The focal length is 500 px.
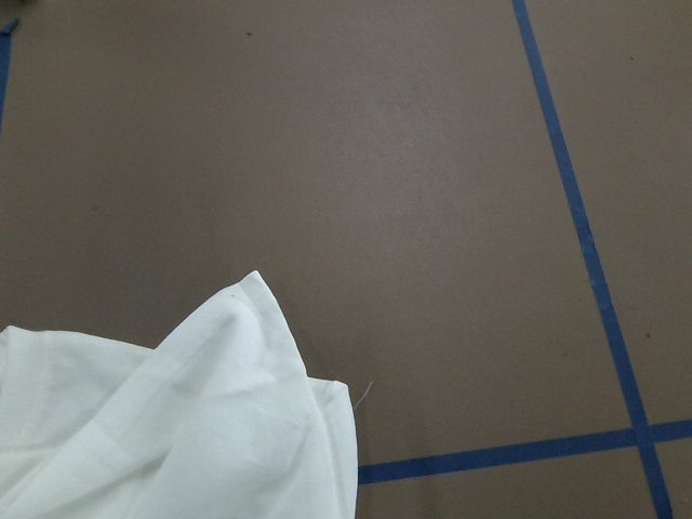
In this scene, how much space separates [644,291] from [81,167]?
1.265 feet

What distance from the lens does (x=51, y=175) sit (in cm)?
34.4

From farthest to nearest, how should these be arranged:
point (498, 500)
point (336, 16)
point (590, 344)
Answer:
point (336, 16) → point (590, 344) → point (498, 500)

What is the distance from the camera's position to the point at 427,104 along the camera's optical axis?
14.38 inches

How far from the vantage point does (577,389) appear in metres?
0.30

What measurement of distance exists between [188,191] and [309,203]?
0.08 metres

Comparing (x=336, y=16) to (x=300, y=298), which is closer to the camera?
(x=300, y=298)

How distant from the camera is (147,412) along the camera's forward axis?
293mm

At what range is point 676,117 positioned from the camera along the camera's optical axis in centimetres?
36.4

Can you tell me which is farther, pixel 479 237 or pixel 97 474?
pixel 479 237

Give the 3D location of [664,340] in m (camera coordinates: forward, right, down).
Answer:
(0.311, 0.197, 0.051)

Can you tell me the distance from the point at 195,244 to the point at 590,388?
0.26 metres

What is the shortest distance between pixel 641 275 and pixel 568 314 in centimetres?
5.8

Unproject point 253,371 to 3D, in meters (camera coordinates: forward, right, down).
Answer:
(0.300, -0.056, 0.068)

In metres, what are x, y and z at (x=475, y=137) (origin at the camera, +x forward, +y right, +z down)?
(0.356, 0.091, -0.086)

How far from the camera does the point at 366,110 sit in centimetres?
36.3

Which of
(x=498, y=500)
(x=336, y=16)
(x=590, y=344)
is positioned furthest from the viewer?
(x=336, y=16)

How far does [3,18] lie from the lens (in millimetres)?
385

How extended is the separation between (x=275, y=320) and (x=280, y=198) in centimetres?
8.4

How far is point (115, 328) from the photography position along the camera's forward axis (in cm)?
31.0

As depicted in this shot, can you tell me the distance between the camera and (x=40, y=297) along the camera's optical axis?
316 mm

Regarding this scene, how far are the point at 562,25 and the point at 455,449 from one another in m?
0.33

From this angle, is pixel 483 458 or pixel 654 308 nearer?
pixel 483 458
